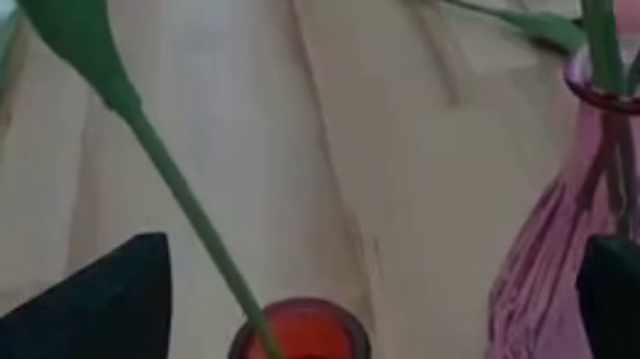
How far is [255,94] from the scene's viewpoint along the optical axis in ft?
1.533

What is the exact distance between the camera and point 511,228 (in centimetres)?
37.6

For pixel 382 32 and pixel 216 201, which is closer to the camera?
pixel 216 201

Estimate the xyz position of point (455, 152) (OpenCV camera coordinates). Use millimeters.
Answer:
(71, -14, 417)

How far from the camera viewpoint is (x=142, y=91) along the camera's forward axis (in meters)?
0.480

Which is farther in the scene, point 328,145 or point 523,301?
point 328,145

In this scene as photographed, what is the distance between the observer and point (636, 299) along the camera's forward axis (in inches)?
3.60

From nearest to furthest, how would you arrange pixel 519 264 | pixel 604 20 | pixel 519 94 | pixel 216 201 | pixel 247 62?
pixel 604 20 → pixel 519 264 → pixel 216 201 → pixel 519 94 → pixel 247 62

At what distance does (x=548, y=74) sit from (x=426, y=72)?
0.229 ft

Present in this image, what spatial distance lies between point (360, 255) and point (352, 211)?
29 mm

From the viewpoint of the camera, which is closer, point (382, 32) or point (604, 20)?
point (604, 20)

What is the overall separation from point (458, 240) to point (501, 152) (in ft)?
0.215

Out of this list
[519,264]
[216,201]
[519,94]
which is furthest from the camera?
[519,94]

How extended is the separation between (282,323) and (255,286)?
0.152 metres

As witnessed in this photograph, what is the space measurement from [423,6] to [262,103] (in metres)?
0.137

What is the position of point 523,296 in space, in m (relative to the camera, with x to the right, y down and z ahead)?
(0.071, 0.040, 0.280)

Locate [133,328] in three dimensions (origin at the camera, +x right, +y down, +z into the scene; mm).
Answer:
(-20, 16, 88)

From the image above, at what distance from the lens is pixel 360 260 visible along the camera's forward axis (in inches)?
14.59

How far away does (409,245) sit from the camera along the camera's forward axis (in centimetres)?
37.4

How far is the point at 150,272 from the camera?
0.092 m

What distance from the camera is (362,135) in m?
0.433

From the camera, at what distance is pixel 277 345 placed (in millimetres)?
206

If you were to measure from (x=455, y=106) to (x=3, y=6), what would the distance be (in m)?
0.314
